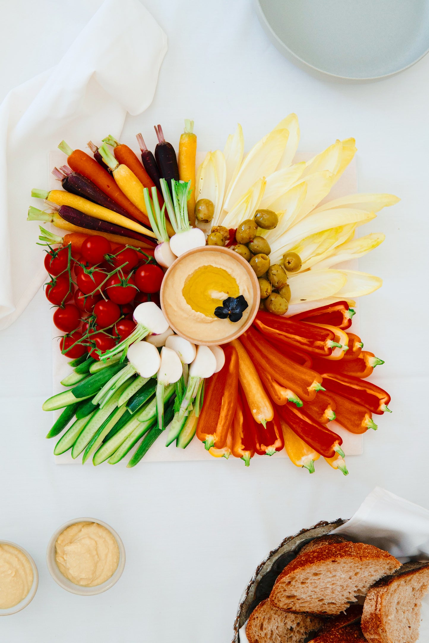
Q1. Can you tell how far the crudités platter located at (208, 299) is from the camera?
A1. 0.632 meters

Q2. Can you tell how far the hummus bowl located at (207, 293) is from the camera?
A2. 0.632 meters

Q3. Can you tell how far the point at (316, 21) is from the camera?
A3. 0.733 meters

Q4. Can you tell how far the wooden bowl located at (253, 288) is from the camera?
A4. 0.635 meters

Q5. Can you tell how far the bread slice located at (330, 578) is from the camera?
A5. 0.571 meters

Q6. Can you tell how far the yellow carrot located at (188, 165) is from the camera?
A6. 0.688 meters

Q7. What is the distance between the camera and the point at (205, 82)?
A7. 0.732 meters

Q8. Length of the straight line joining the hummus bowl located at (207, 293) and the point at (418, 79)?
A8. 0.428 meters

